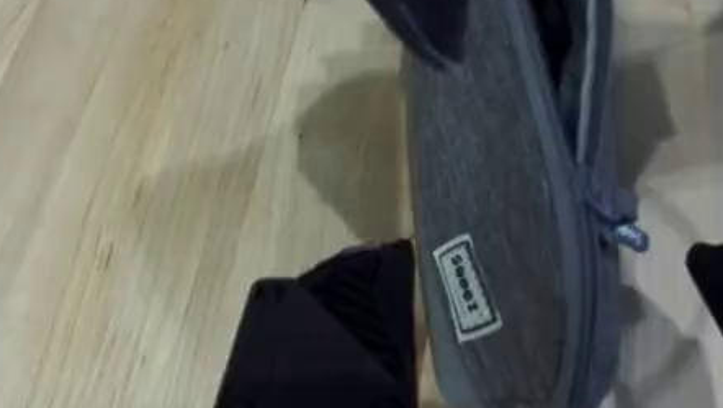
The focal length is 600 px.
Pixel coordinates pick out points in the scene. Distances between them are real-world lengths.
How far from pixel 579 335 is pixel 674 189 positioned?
0.456 feet

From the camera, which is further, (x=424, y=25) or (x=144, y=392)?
(x=144, y=392)

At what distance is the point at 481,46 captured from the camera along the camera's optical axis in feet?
0.692

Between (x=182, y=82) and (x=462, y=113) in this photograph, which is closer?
(x=462, y=113)

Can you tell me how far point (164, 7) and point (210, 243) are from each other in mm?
138

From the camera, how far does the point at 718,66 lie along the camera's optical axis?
0.305m

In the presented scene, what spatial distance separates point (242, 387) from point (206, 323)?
0.129m

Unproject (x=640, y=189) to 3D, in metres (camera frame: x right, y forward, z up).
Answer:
(0.137, 0.281, 0.007)

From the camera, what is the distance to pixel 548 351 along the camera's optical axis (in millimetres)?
191

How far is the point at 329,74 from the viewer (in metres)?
0.312

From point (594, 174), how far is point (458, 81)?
2.66 inches

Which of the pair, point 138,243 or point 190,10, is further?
point 190,10

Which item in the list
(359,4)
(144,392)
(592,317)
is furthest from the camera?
(359,4)

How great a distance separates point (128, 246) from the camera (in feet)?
0.920

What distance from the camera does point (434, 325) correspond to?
0.244m

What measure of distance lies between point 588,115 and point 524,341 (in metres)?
0.078

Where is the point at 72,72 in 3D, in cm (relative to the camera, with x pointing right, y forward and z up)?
(-14.5, 31.8, 6.6)

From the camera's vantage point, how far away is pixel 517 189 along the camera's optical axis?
7.51 inches

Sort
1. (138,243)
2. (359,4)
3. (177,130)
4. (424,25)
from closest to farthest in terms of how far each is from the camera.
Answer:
(424,25) < (138,243) < (177,130) < (359,4)

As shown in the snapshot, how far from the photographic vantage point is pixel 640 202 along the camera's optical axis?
278mm

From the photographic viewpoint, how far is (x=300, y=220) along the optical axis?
0.923 ft

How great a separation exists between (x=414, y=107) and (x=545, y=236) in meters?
0.104

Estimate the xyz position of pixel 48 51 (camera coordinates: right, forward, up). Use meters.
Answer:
(-0.160, 0.323, 0.078)
